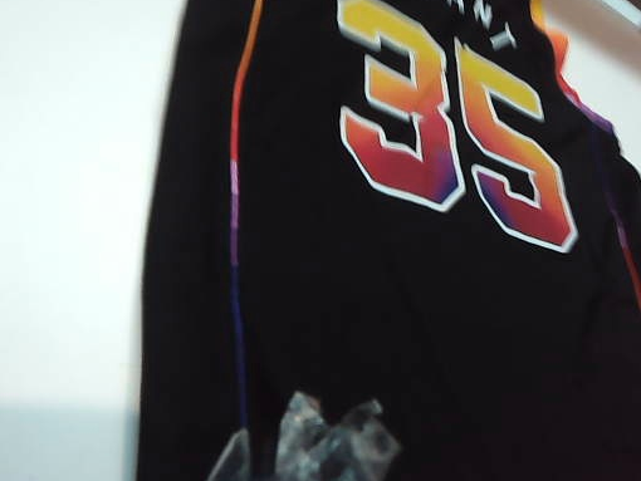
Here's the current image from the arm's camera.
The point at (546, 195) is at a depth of 0.449 m.
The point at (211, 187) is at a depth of 0.267 m.
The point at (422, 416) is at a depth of 0.287 m.
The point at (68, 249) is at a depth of 0.219 m.
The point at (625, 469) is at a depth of 0.367 m.
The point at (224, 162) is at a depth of 0.277 m.
